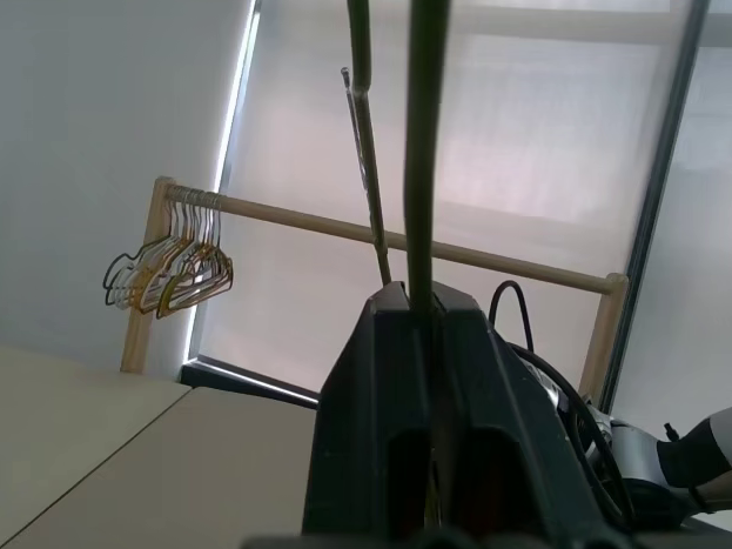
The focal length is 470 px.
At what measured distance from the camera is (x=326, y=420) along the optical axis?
68 mm

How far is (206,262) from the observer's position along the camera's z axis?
861mm

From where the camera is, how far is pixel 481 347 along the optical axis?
0.230 feet

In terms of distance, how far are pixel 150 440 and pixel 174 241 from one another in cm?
33.4

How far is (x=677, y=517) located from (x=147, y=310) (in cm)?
66.3

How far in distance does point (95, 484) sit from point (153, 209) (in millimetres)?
458

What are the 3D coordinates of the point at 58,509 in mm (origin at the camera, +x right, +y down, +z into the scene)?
(-288, 220, 429)

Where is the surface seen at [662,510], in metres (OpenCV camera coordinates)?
(0.226, 0.181, 0.348)

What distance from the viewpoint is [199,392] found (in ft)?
2.531

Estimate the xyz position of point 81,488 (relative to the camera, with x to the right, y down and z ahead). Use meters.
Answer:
(-0.288, 0.218, 0.466)

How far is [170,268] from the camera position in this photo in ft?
2.381

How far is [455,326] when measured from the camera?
0.072m

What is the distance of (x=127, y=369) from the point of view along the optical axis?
799 mm

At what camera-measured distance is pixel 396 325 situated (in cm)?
7.2

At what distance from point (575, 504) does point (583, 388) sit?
2.687ft

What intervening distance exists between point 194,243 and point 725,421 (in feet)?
2.432

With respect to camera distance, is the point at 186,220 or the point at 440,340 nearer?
the point at 440,340

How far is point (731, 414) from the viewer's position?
349mm

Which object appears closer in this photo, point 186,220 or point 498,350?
point 498,350
